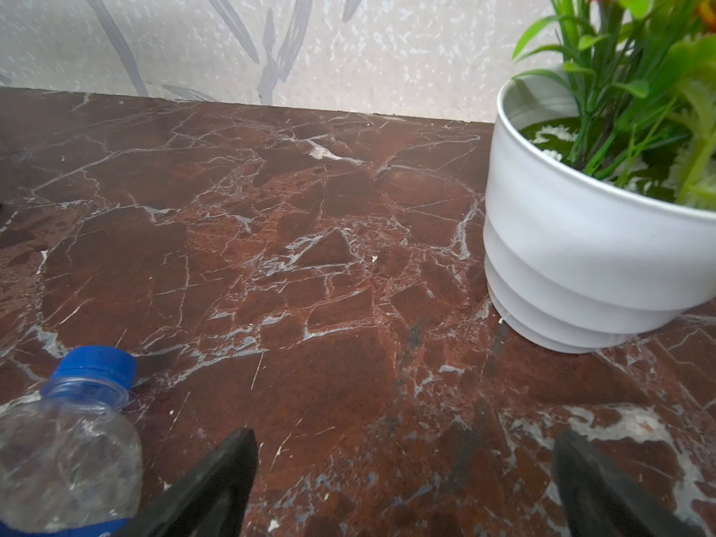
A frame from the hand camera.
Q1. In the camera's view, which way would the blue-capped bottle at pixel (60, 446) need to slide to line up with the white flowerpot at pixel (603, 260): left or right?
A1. right

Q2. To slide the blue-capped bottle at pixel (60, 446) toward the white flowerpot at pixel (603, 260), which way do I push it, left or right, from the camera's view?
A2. right

